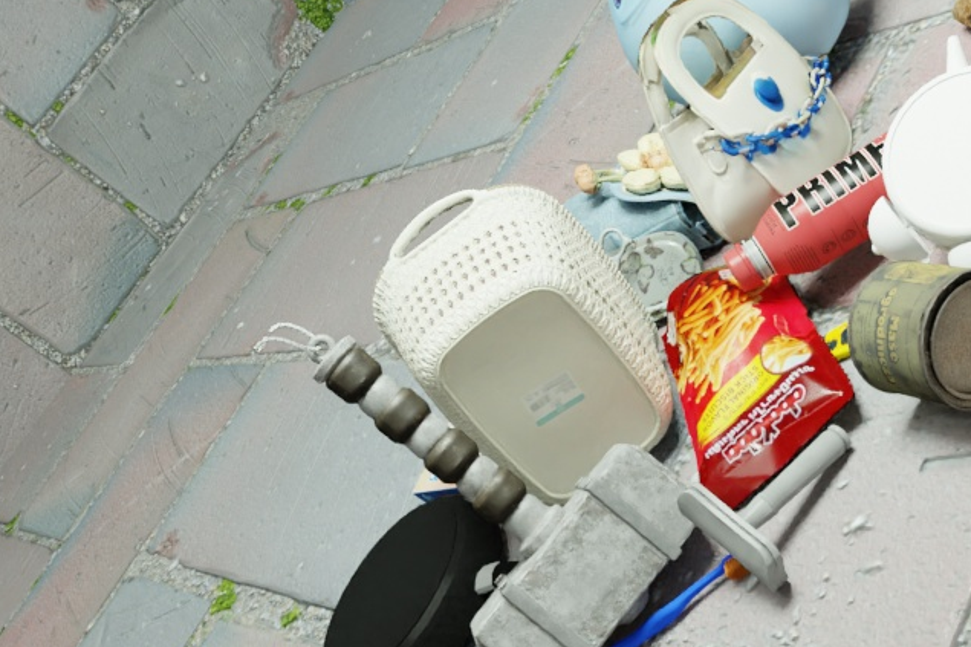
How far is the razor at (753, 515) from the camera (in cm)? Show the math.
Edge pixels: (839, 426), (765, 587)
Actual span across the line of sight ≈ 11.9 cm
Span in pixels = √((839 − 765)² + (587 − 426)²) = 177 px
Focal length ≈ 1400 px
Depth = focal length × actual span / span in pixels = 1400 × 11.9 / 177 = 94.1 cm
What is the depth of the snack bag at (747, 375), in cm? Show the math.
Edge pixels: (683, 281), (793, 460)
Actual span across the line of sight ≈ 15.9 cm
Span in pixels = √((793 − 683)² + (460 − 281)²) = 210 px
Depth = focal length × actual span / span in pixels = 1400 × 15.9 / 210 = 106.0 cm
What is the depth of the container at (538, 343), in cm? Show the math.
Edge pixels: (431, 203), (651, 450)
Actual span across the line of sight ≈ 26.1 cm
Span in pixels = √((651 − 431)² + (450 − 203)²) = 331 px
Depth = focal length × actual span / span in pixels = 1400 × 26.1 / 331 = 110.4 cm
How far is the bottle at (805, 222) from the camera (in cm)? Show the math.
Edge pixels: (731, 275), (883, 179)
Actual span across the line of sight ≈ 13.7 cm
Span in pixels = √((883 − 731)² + (275 − 179)²) = 180 px
Depth = focal length × actual span / span in pixels = 1400 × 13.7 / 180 = 106.6 cm
